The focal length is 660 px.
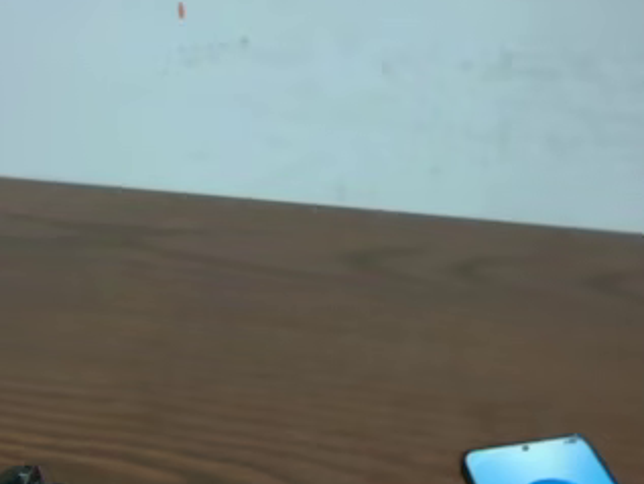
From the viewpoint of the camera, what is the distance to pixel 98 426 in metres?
0.37

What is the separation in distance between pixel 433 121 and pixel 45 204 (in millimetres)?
357

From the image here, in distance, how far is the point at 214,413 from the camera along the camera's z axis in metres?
0.38

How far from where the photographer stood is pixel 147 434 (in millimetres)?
365

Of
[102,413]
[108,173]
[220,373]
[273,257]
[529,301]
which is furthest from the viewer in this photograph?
[108,173]

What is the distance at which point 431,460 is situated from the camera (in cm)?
34.8

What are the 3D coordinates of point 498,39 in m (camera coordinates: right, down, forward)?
(0.150, -0.170, 0.554)

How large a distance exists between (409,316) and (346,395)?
0.10 metres

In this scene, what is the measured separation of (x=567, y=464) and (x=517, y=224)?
0.32 metres

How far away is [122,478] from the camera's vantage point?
1.104 ft

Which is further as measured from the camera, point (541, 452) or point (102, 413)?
point (102, 413)

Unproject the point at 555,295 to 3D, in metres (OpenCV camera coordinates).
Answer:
(0.183, 0.042, 0.501)

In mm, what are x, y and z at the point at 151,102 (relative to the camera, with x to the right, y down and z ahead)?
(-152, -125, 623)

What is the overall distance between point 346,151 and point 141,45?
0.656ft

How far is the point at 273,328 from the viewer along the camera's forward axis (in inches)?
17.98

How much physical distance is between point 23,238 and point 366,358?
0.31m

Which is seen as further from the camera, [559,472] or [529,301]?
[529,301]

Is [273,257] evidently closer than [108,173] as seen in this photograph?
Yes

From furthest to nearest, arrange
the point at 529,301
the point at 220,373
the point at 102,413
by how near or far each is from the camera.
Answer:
the point at 529,301 > the point at 220,373 > the point at 102,413

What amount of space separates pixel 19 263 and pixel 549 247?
436mm

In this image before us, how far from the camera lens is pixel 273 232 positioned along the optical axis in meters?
0.58

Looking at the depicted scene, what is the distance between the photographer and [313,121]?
60.7 cm

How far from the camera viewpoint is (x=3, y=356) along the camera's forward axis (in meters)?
0.42
